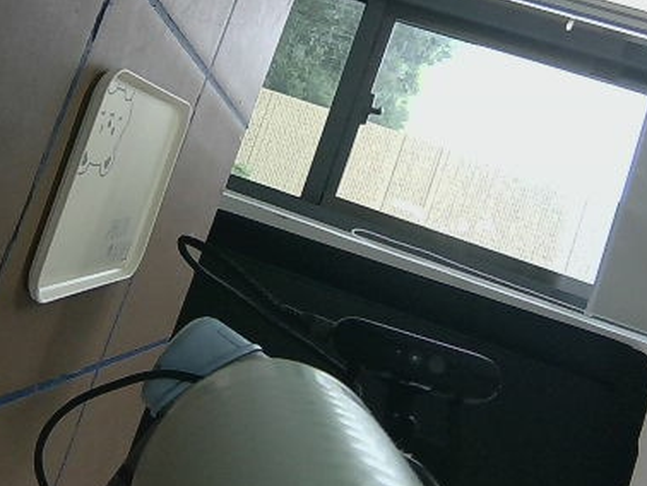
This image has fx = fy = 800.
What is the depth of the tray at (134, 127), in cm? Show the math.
True size ≈ 22.3 cm
Edge pixels: (75, 293), (149, 83)
Size in the image = √((149 − 75)² + (293 − 83)²) = 223 px
Depth = focal length × true size / size in the image = 800 × 22.3 / 223 = 80.0 cm
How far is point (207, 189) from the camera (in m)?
1.27
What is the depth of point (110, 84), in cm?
71.3
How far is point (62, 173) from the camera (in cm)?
68.3
